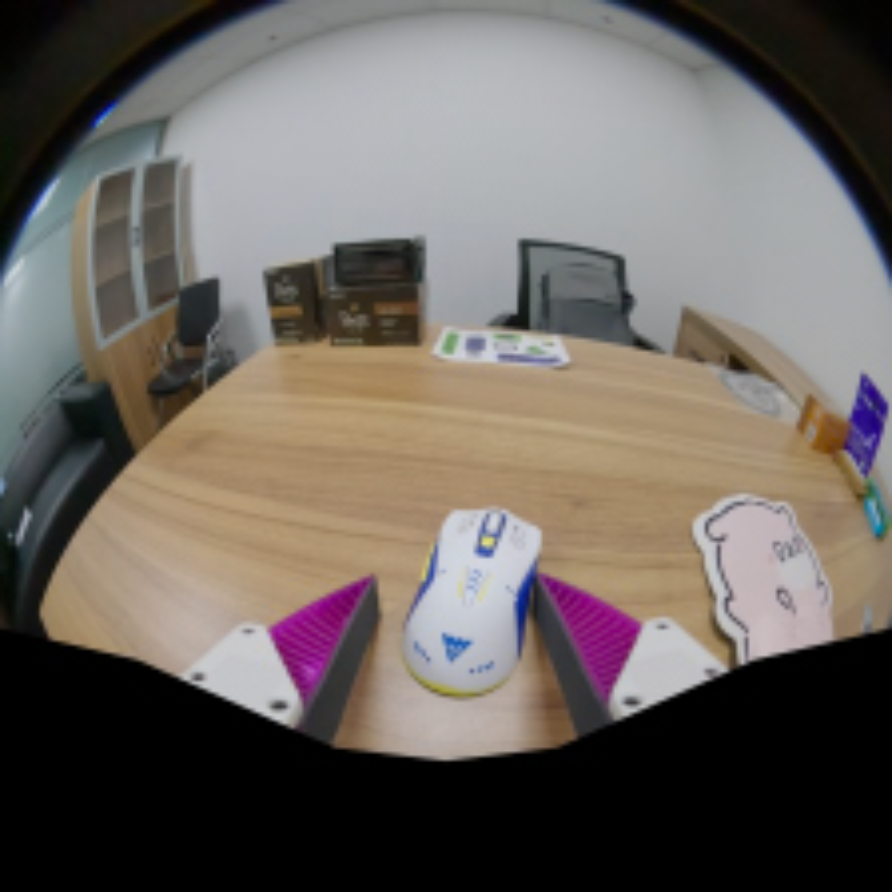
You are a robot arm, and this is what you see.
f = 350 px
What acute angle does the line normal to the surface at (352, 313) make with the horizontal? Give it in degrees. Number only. 3
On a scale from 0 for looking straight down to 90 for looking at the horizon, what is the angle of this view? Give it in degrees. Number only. 53
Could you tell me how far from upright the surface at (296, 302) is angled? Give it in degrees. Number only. 1
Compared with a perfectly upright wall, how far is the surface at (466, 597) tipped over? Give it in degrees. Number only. 70
